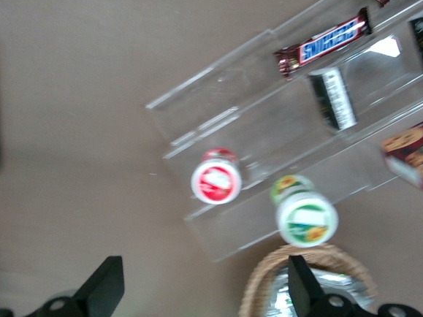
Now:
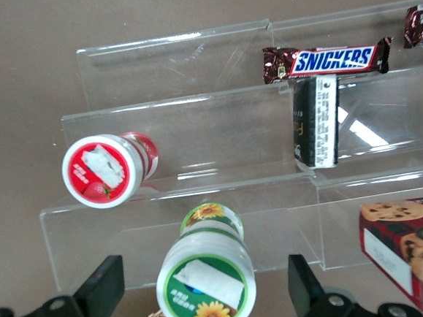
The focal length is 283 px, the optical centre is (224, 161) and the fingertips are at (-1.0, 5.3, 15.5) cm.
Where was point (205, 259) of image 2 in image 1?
[301, 207]
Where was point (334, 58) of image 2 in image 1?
[328, 39]
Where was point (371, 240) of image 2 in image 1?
[392, 163]
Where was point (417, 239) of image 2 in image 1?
[417, 155]
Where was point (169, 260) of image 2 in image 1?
[281, 215]
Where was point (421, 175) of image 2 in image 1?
out of view
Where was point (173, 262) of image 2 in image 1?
[285, 215]
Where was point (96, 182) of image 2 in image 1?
[217, 189]
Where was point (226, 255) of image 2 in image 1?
[312, 201]
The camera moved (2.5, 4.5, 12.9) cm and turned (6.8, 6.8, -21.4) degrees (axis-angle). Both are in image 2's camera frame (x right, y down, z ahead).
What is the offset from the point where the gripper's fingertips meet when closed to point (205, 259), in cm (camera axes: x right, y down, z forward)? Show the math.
Match in image 1: (301, 207)
Lens distortion: small
With the camera's turn undone = (301, 207) rotated by (-6.8, -6.8, 21.4) degrees = (240, 260)
Disparity in x = 240 - 205 = 35 px
Pixels from centre = 240 - 224 = 16 px
Depth = (focal length * move right - pixels from centre * move ahead) / disparity = (283 * 2.5 - 16 * 12.9) / 35 = (707.5 - 206.4) / 35 = 501.1 / 35 = 14.3 cm
Right of the camera = (x - centre x) * depth / focal length = (205 - 224) * 14.3 / 283 = -1.0 cm
Down from the camera = (y - centre y) * depth / focal length = (259 - 161) * 14.3 / 283 = 5.0 cm
From the fingertips = (right, down, depth) - fingertips = (-1.0, 5.0, 14.3) - (-1.0, 5.3, 15.5) = (0.0, -0.3, -1.2) cm
Is that point where the fingertips would close? yes
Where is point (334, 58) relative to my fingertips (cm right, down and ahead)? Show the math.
Match in image 1: (328, 39)
Lens distortion: small
With the camera's turn undone = (328, 39) rotated by (-6.8, -6.8, 21.4) degrees = (317, 117)
Disparity in y = 117 - 58 = 59 px
Pixels from centre = 117 - 161 = -44 px
Depth = (focal length * move down - pixels from centre * move ahead) / disparity = (283 * 4.5 - (-44) * 12.9) / 59 = (1273.5 - (-567.6)) / 59 = 1841.1 / 59 = 31.2 cm
Right of the camera: about 12.2 cm
Down from the camera: about -11.5 cm
From the fingertips = (right, down, depth) - fingertips = (12.2, -11.5, 31.2) - (-1.0, 5.3, 15.5) = (13.2, -16.8, 15.7) cm
Is that point where the fingertips would close? no
